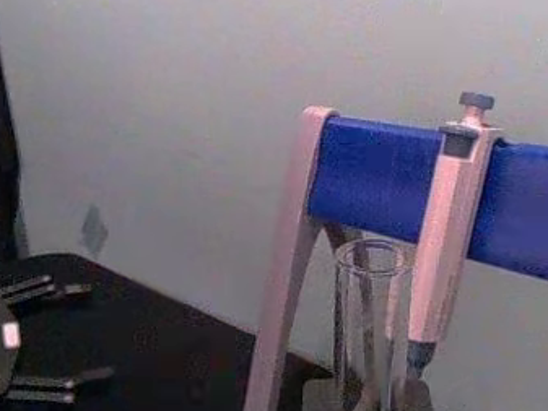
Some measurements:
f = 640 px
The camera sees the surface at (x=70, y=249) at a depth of 97cm.
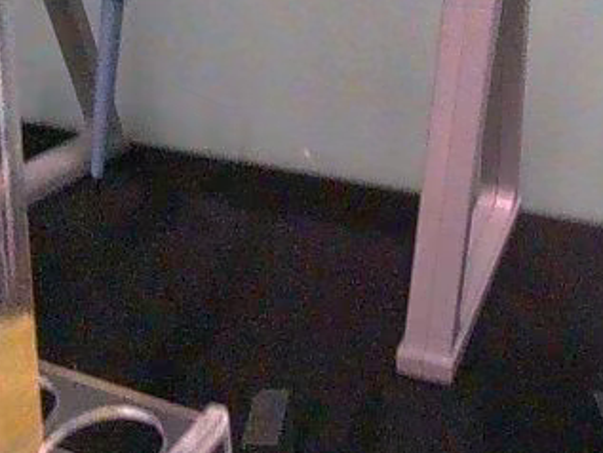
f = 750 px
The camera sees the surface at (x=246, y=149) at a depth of 53cm.
